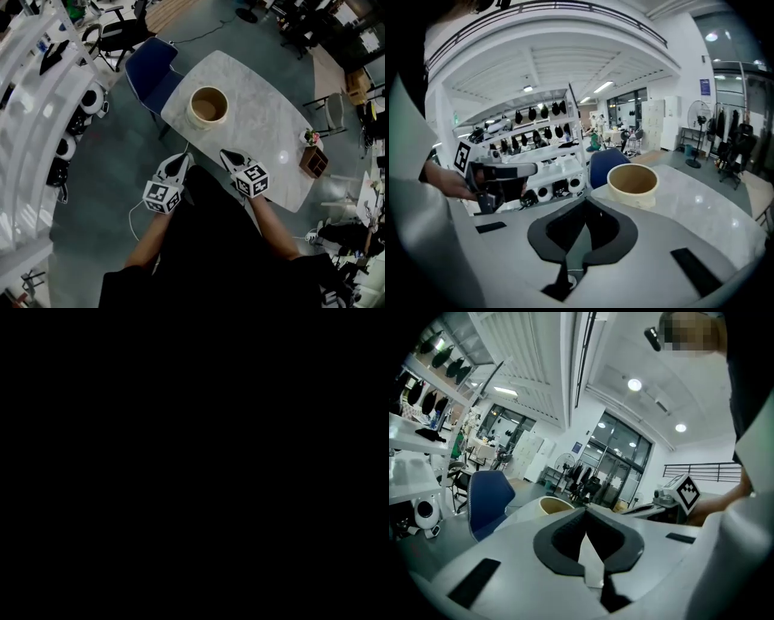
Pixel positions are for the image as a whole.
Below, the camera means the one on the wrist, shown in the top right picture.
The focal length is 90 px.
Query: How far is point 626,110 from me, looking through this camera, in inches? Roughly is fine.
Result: 177
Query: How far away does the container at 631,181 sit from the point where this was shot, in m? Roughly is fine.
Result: 0.39
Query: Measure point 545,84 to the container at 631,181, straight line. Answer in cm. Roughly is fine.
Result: 369
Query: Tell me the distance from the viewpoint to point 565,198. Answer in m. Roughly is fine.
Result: 1.39
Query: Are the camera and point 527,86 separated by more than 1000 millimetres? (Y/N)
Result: Y.
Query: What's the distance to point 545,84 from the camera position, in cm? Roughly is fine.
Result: 253
